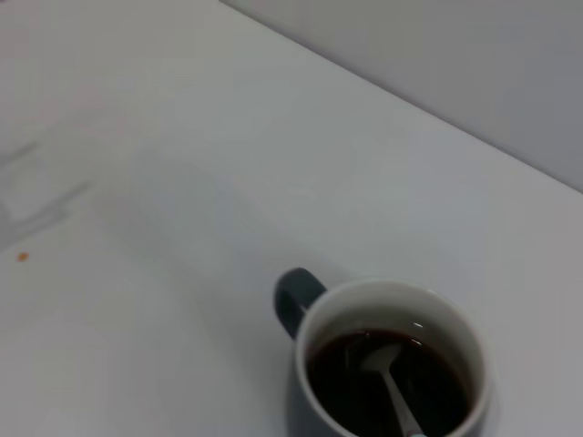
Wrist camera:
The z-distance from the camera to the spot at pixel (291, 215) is 39.1 cm.
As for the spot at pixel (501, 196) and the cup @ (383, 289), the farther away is the spot at pixel (501, 196).
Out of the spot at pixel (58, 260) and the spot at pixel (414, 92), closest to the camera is the spot at pixel (58, 260).
